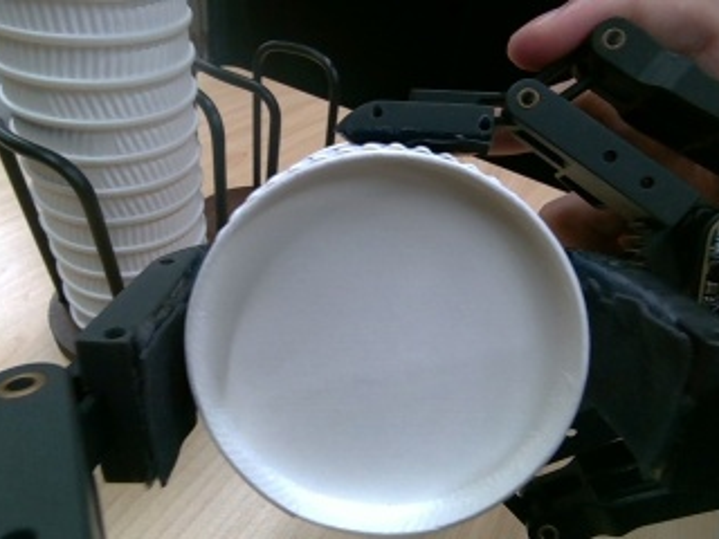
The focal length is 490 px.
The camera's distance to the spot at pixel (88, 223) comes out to 7.6 in.
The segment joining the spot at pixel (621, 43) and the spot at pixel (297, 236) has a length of 3.8 in.
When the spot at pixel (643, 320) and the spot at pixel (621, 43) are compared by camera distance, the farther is the spot at pixel (621, 43).
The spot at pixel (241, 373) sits 3.2 in from the camera.
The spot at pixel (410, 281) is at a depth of 3.2 in.
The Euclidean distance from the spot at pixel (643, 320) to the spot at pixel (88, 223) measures 7.7 in.
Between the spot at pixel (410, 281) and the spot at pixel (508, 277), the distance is 0.6 in.
